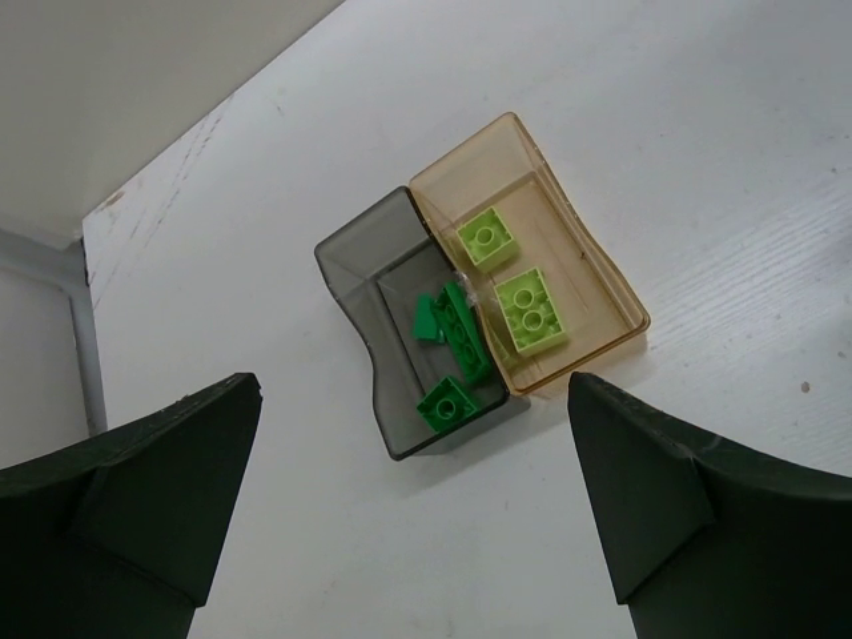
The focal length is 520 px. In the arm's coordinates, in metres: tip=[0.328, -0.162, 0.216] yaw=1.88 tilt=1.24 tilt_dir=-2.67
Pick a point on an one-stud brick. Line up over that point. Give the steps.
One-stud brick: pixel (486, 238)
Going straight down, the gripper lands at: (559, 442)
Gap right in the picture ≈ -0.034 m
Gap up in the picture ≈ 0.138 m
Picture right, in the arm's axes = (cos(yaw), sin(yaw)) = (cos(1.88), sin(1.88)) = (-0.304, 0.953)
Picture up, in the arm's axes = (-sin(yaw), cos(yaw)) = (-0.953, -0.304)
Move = gap right × picture right + gap up × picture up = -0.034 × (-0.304, 0.953) + 0.138 × (-0.953, -0.304) = (-0.121, -0.074) m
New position = tip + move = (0.328, -0.162) + (-0.121, -0.074) = (0.207, -0.236) m
Length of the move = √((-0.121)² + (-0.074)²) = 0.142 m
Lined up before moving (within 0.02 m)? 0.142 ≥ 0.02, so no
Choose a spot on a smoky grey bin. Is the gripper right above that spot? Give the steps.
Smoky grey bin: pixel (349, 273)
Going straight down, the gripper lands at: (559, 442)
Gap right in the picture ≈ -0.137 m
Gap up in the picture ≈ 0.126 m
Picture right, in the arm's axes = (cos(yaw), sin(yaw)) = (cos(1.88), sin(1.88)) = (-0.304, 0.953)
Picture up, in the arm's axes = (-sin(yaw), cos(yaw)) = (-0.953, -0.304)
Move = gap right × picture right + gap up × picture up = -0.137 × (-0.304, 0.953) + 0.126 × (-0.953, -0.304) = (-0.078, -0.169) m
New position = tip + move = (0.328, -0.162) + (-0.078, -0.169) = (0.250, -0.331) m
Length of the move = √((-0.078)² + (-0.169)²) = 0.186 m
Lined up (within 0.02 m)? 0.186 ≥ 0.02, so no
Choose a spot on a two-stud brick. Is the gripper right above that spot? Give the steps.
Two-stud brick: pixel (531, 310)
Going straight down, the gripper lands at: (559, 442)
Gap right in the picture ≈ -0.004 m
Gap up in the picture ≈ 0.078 m
Picture right, in the arm's axes = (cos(yaw), sin(yaw)) = (cos(1.88), sin(1.88)) = (-0.304, 0.953)
Picture up, in the arm's axes = (-sin(yaw), cos(yaw)) = (-0.953, -0.304)
Move = gap right × picture right + gap up × picture up = -0.004 × (-0.304, 0.953) + 0.078 × (-0.953, -0.304) = (-0.073, -0.028) m
New position = tip + move = (0.328, -0.162) + (-0.073, -0.028) = (0.255, -0.190) m
Length of the move = √((-0.073)² + (-0.028)²) = 0.078 m
Lined up (within 0.02 m)? 0.078 ≥ 0.02, so no
